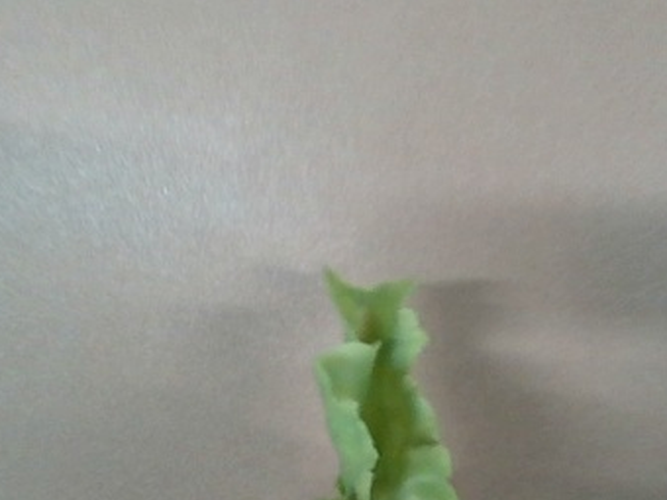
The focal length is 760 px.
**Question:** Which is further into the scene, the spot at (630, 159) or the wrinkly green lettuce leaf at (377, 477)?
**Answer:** the spot at (630, 159)

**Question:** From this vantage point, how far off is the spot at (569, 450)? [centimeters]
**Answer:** 19.3 cm

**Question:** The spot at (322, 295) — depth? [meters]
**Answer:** 0.201 m

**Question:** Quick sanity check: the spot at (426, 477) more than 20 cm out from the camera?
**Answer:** no

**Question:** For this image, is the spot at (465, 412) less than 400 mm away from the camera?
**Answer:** yes

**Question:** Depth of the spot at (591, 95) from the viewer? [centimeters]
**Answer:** 19.0 cm

